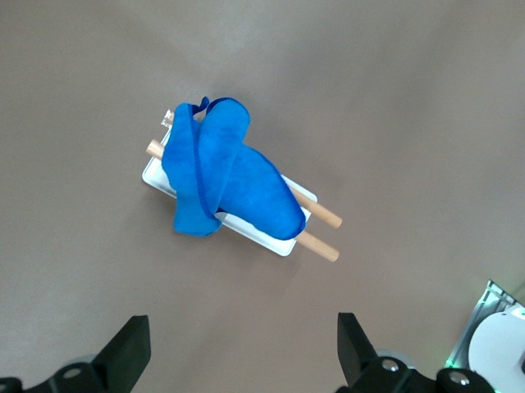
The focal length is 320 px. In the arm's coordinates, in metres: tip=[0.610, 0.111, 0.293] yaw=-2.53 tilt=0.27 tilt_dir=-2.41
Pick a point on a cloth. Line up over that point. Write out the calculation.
Cloth: pixel (216, 173)
Going straight down, the gripper lands at: (202, 233)
Error right in the image: about 0.006 m
Error up in the image: about 0.080 m
Image right, in the arm's axes = (cos(yaw), sin(yaw)) = (cos(-2.53), sin(-2.53)) = (-0.819, -0.574)
Image up, in the arm's axes = (-sin(yaw), cos(yaw)) = (0.574, -0.819)
Move = error right * image right + error up * image up = 0.006 * (-0.819, -0.574) + 0.080 * (0.574, -0.819) = (0.041, -0.069) m
Target = tip + move = (0.610, 0.111) + (0.041, -0.069) = (0.651, 0.042) m
Distance to move = sqrt(0.041^2 + (-0.069)^2) = 0.080 m
Lined up already (within 0.02 m)? 0.080 >= 0.02, so no
